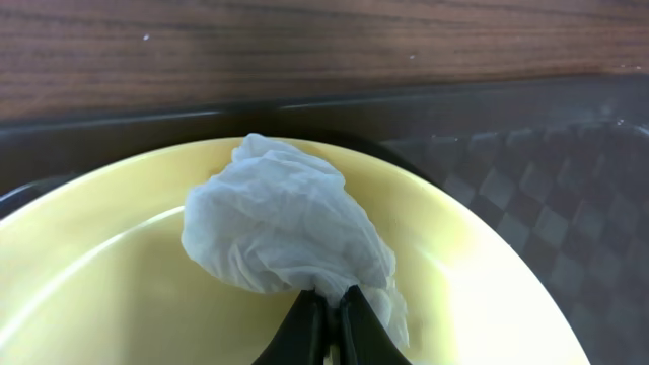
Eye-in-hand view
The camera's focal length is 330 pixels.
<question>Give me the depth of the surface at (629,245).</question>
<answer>5.1 inches from the camera.</answer>
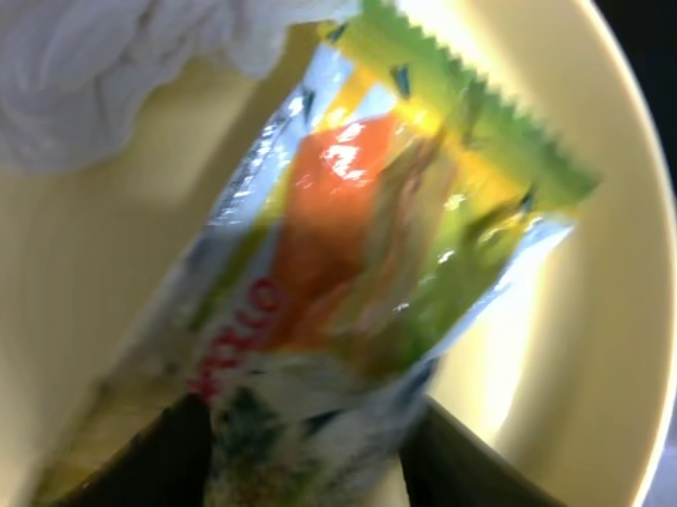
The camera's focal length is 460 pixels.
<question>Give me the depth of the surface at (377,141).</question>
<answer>3.1 inches from the camera.</answer>
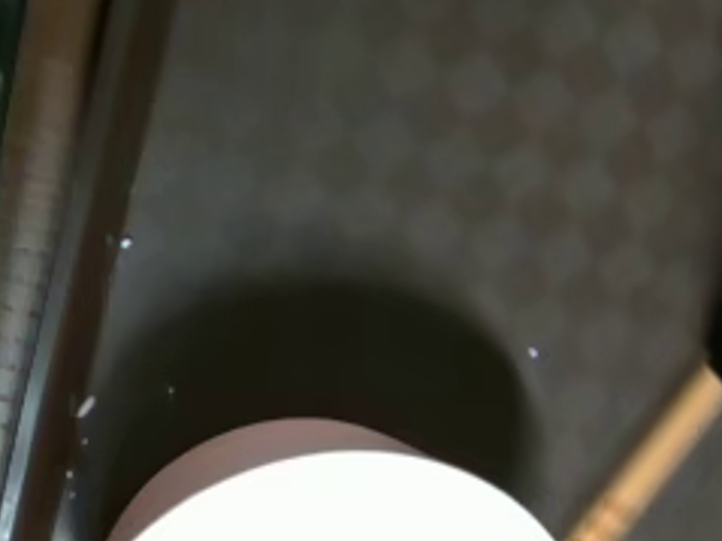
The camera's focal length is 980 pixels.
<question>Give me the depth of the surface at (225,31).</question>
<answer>8.5 inches from the camera.</answer>
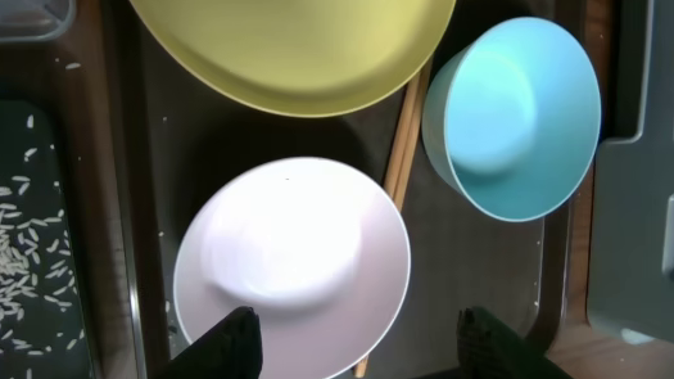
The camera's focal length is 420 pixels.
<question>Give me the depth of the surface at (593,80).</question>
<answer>9.9 inches from the camera.</answer>
